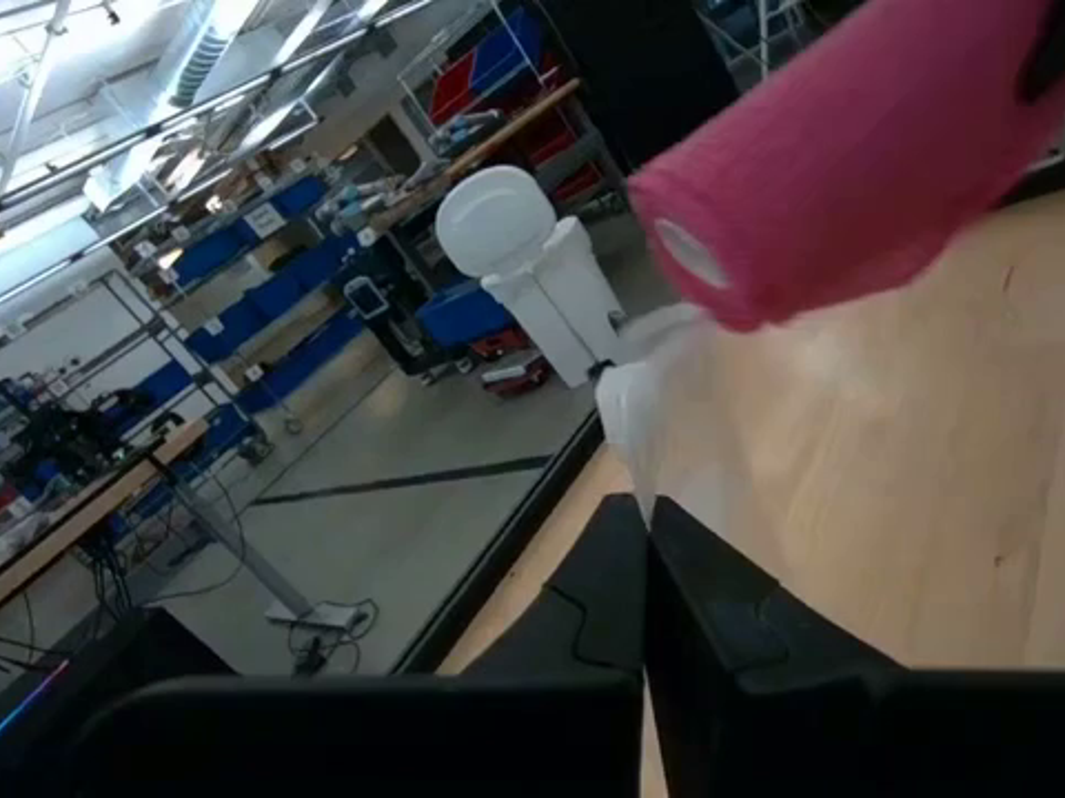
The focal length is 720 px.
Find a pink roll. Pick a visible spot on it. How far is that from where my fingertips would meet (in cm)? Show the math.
Where the fingertips would meet: at (645, 530), depth ≈ 11.0 cm
Pink roll: at (808, 200), depth ≈ 13.3 cm
Ahead = object depth - fingertip depth = 13.3 - 11.0 = 2.3 cm
Right of the fingertips ≈ 3.3 cm
Down from the fingertips ≈ -5.7 cm
Total distance = √(ahead² + right² + down²) = √(2.3² + 3.3² + (-5.7)²) = 7.0 cm
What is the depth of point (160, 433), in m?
2.280
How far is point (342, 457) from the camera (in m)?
4.153
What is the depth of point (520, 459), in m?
2.720
